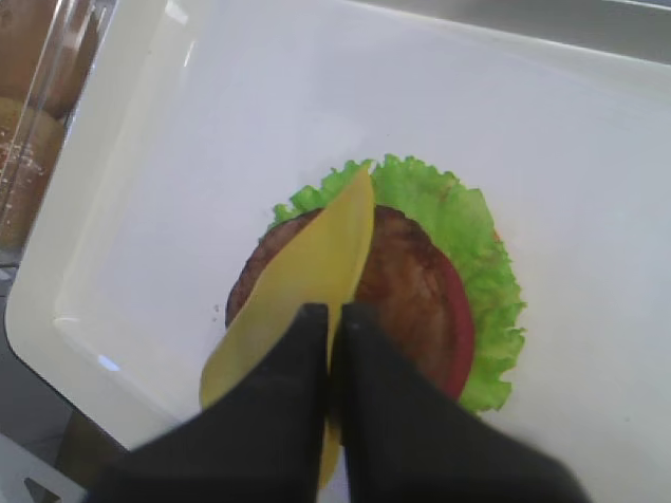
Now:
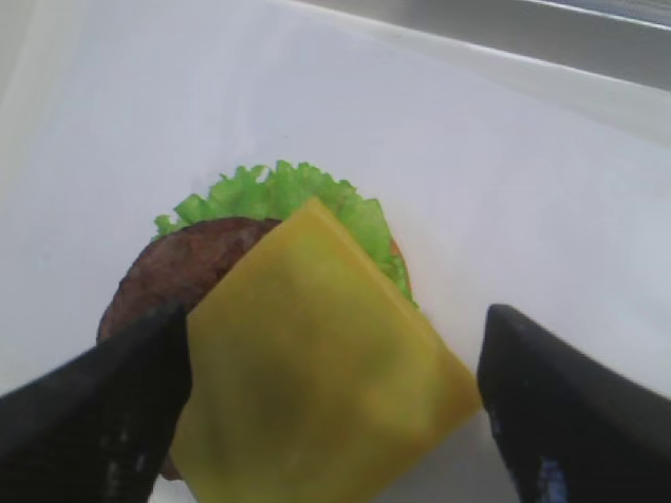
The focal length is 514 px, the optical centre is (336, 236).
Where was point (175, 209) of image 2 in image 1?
[291, 199]
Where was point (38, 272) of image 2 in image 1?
[161, 256]
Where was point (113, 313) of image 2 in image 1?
[240, 288]
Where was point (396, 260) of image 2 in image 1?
[499, 246]
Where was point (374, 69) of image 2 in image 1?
[475, 69]
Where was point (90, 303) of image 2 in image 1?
[207, 284]
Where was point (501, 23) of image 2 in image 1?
[603, 24]
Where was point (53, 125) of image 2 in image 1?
[176, 127]
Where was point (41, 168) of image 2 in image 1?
[165, 165]
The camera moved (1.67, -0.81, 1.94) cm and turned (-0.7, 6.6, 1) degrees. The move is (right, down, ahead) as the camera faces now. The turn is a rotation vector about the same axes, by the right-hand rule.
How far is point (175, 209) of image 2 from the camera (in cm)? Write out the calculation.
Match in image 1: (291, 199)
Lens distortion: small
With the camera's turn undone = (291, 199) rotated by (0.7, -6.6, -1) degrees = (230, 193)
Shift in x = 230 - 175 = 55 px
Pixels from centre = 230 - 336 = -106 px
Depth = (focal length * move right - pixels from centre * move ahead) / shift = (514 * 1.67 - (-106) * 1.94) / 55 = (858.38 - (-205.64)) / 55 = 1064.02 / 55 = 19.3 cm
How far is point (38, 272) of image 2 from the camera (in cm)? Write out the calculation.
Match in image 1: (161, 256)
Lens distortion: small
With the camera's turn undone = (161, 256) rotated by (0.7, -6.6, -1) degrees = (92, 254)
Shift in x = 92 - 38 = 54 px
Pixels from centre = 92 - 336 = -244 px
Depth = (focal length * move right - pixels from centre * move ahead) / shift = (514 * 1.67 - (-244) * 1.94) / 54 = (858.38 - (-473.36)) / 54 = 1331.74 / 54 = 24.7 cm
